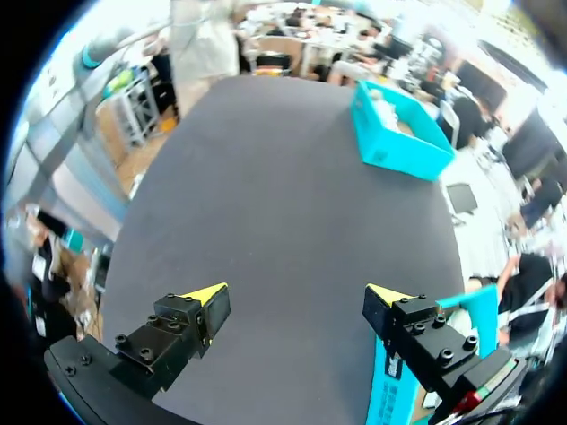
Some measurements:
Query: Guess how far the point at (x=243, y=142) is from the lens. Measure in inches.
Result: 20.5
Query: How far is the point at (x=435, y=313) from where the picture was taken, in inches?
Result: 2.2
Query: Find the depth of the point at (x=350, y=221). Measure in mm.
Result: 413
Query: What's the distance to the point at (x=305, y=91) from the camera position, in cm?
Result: 71.4
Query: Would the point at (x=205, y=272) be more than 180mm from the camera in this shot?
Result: Yep
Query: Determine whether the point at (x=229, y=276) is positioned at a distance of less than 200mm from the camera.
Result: Nope
